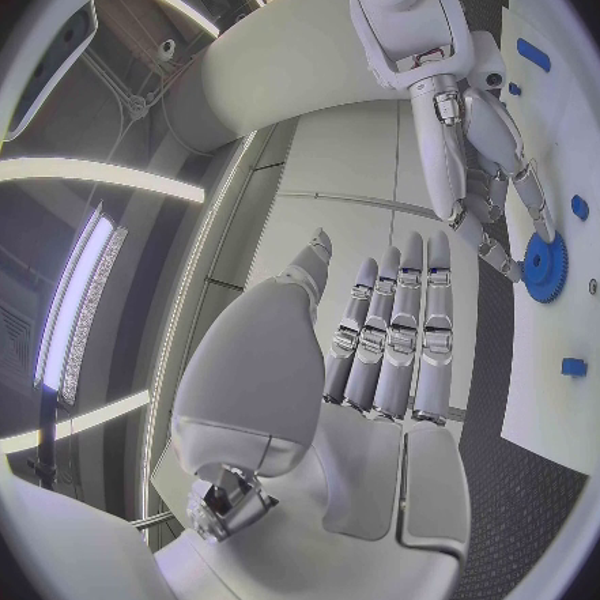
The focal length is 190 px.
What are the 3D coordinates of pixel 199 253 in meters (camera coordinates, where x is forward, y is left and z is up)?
(1.589, 0.961, 0.350)

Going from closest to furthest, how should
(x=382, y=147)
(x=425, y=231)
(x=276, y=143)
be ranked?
1. (x=425, y=231)
2. (x=382, y=147)
3. (x=276, y=143)

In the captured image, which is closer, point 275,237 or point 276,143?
point 275,237

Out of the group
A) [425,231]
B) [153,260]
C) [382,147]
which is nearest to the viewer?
[425,231]

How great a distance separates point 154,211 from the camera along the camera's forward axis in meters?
1.283

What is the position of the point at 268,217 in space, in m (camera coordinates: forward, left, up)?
(1.343, 0.241, 0.507)

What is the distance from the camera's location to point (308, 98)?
1.158m

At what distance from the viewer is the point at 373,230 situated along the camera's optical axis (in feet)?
3.324

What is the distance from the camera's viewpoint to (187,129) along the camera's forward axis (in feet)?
4.201

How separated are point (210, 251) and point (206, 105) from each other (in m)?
1.104

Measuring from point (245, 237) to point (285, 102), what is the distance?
1043mm

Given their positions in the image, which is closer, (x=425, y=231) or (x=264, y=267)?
(x=425, y=231)

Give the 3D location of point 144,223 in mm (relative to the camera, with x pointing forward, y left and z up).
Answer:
(1228, 1359, 525)

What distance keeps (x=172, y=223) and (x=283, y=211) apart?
3.635 feet

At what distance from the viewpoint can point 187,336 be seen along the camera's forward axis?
1.631 metres

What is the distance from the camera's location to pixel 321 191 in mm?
1204

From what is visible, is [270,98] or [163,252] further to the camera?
[163,252]

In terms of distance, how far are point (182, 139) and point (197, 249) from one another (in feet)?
3.106

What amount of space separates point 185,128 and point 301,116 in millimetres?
1118

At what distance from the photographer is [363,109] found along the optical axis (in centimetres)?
119.2

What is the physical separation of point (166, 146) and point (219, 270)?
114.1 centimetres

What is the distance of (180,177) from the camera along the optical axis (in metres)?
1.476

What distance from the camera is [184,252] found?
141.6 centimetres
